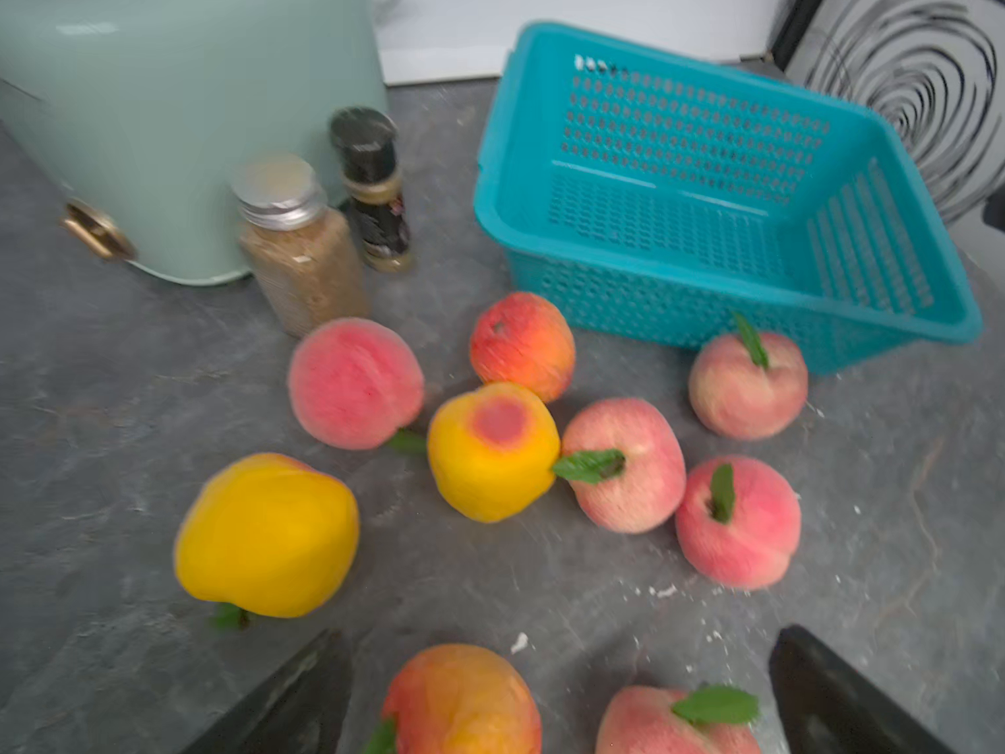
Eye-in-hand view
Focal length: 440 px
1. Leave the leftmost of the two items and take the other. Which one gets taken, the dark spice bottle seen at (362, 130) or the pink-red peach seen at (740, 551)?
The pink-red peach.
2. To push the pink-red peach seen at (740, 551) toward the brown-filled jar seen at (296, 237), should I put my hand on the left or right side of the pink-red peach seen at (740, 551), as seen from the camera?
Right.
3. To centre the brown-filled jar by trimming the frame, which side should I trim, right or left?
Right.
4. If this image were displayed mirrored, would the part of the teal basket seen at (688, 190) show up on the left or right half?
Left.
